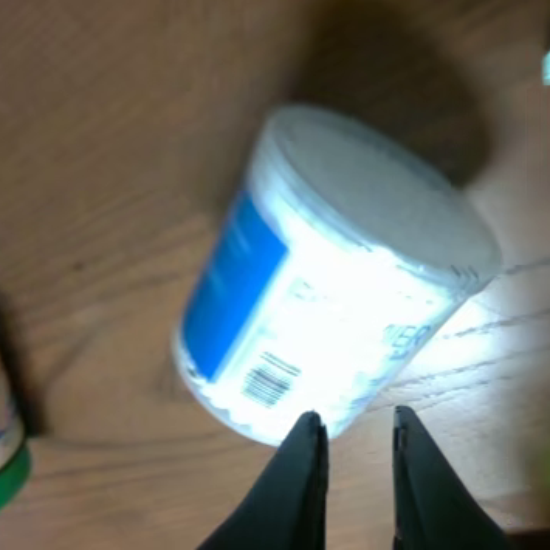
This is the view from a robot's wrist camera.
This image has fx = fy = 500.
How far off is the barcode at (270,378) from whoever took this picture? Reply in plain English. In camera coordinates, the barcode at (270,378) has a depth of 14 centimeters.
In the real world, how wide is the barcode at (270,378)? Reply in plain English. The estimated width of the barcode at (270,378) is 1 centimeter.
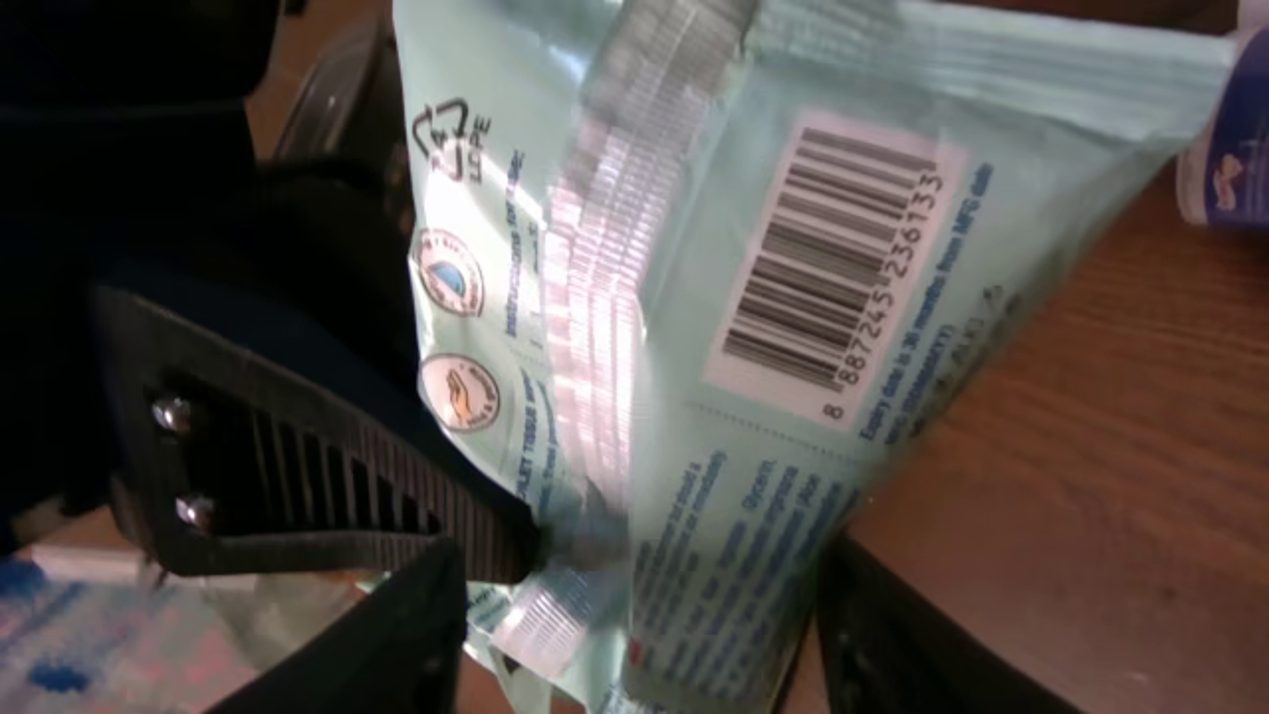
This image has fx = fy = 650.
How far off is the packet at (764,199) from whoever took this picture? Reply in plain English. In camera coordinates, the packet at (764,199) has a depth of 7 centimeters.
